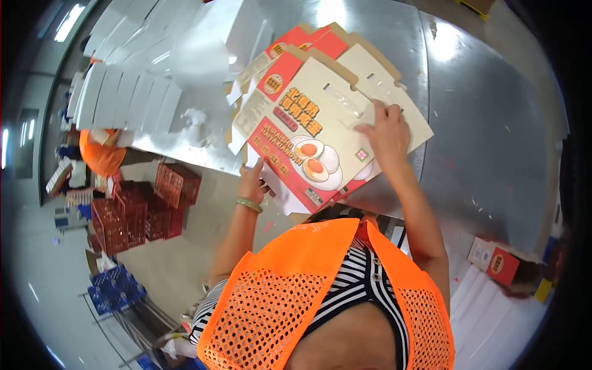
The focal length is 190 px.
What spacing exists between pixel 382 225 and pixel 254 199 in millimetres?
990

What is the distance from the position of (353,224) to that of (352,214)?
84.7cm

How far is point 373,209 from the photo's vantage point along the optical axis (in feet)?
1.71

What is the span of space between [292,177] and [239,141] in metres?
0.20

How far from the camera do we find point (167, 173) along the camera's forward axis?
1555 mm

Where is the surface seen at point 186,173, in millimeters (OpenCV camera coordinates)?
(-935, -86, 1635)

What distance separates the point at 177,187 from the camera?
150.6cm

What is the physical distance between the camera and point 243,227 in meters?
0.42

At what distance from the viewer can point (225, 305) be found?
6.41 inches

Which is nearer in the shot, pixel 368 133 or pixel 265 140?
pixel 368 133

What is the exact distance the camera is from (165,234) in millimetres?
1630

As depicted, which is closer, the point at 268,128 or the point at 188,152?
the point at 268,128

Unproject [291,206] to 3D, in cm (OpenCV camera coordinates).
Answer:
(1.8, 6.5, 50.3)

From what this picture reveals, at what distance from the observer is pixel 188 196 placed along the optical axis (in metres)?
1.64

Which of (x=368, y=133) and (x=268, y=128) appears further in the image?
(x=268, y=128)

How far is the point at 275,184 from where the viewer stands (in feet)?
1.69

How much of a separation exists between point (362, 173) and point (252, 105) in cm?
34.9

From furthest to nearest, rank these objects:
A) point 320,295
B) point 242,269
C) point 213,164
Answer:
point 213,164, point 242,269, point 320,295

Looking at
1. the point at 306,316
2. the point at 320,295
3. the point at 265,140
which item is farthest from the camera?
the point at 265,140

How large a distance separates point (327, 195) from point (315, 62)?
1.103 ft

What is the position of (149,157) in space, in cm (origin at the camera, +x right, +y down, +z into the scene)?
(-150.4, -28.0, 168.8)

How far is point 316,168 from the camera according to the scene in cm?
45.5

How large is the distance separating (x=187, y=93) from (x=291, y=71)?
2.020 ft
